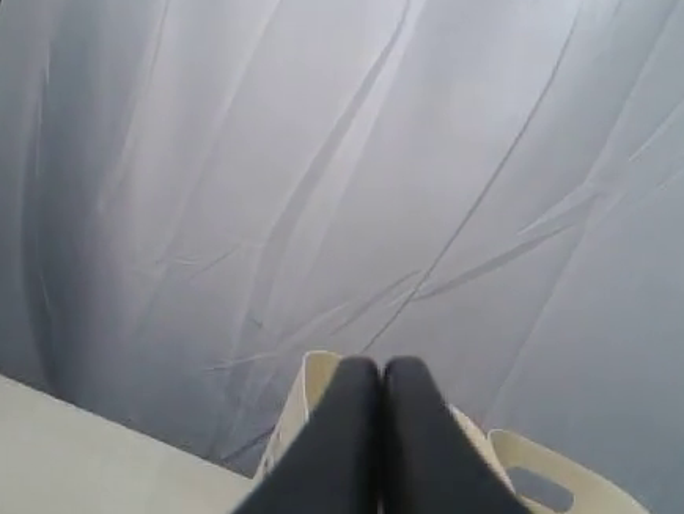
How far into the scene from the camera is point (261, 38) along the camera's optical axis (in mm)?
803

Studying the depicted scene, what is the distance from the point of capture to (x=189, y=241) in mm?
859

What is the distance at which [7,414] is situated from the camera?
25.82 inches

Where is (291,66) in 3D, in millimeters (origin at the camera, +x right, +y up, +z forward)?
(-53, 201, 807)

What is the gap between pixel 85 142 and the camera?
865 mm

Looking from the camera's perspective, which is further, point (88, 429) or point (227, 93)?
point (227, 93)

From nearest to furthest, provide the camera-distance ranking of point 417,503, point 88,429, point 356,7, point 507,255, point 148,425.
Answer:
point 417,503, point 88,429, point 356,7, point 507,255, point 148,425

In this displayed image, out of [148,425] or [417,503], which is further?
[148,425]

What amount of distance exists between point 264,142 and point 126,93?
15.9cm

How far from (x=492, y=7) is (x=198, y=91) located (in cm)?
32.2

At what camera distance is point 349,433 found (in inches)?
3.66

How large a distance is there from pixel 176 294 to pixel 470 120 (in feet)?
1.236

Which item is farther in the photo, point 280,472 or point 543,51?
point 543,51

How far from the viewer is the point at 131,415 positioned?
3.024ft

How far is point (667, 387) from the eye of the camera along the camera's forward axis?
0.888 metres

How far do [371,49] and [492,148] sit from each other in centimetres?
16.8

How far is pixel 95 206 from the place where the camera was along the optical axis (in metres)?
0.877

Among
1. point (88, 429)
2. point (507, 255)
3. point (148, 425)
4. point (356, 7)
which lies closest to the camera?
point (88, 429)

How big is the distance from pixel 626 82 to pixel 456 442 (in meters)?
0.797

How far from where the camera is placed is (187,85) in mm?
822

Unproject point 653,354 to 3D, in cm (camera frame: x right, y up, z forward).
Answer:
(35.4, -11.0, 87.9)

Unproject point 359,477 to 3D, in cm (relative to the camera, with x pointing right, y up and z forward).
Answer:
(0.2, -2.3, 8.5)

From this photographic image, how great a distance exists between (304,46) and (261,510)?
2.509 feet
